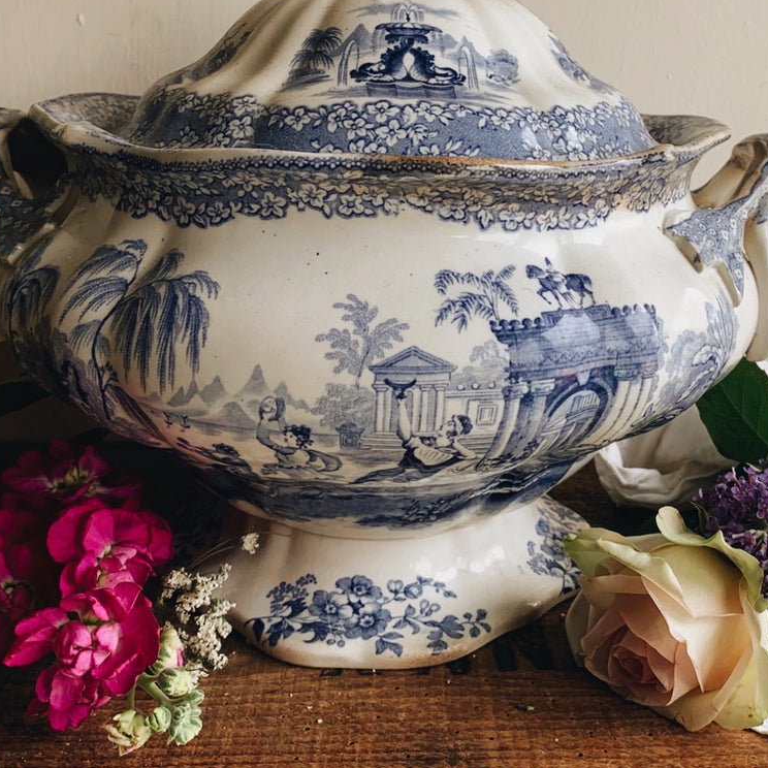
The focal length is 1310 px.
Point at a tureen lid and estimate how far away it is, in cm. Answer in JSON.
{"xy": [390, 63], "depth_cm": 48.6}
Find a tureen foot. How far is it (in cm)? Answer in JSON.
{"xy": [398, 588], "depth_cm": 52.9}
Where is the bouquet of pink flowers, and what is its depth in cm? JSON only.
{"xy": [11, 602], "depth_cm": 47.6}
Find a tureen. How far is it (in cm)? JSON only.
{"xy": [374, 285], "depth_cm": 44.6}
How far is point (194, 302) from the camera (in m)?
0.449
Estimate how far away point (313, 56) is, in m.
0.495
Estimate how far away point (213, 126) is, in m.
0.481
